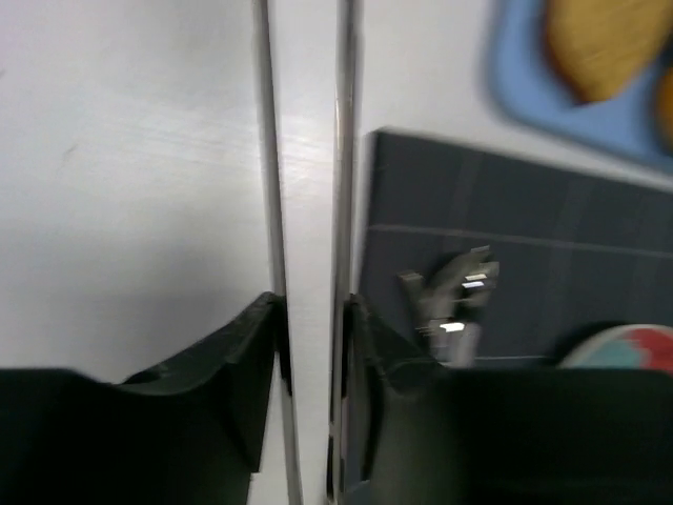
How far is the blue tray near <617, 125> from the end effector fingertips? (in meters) 0.297 meters
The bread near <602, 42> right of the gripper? Yes
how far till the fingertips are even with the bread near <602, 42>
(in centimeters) 19.4 centimeters
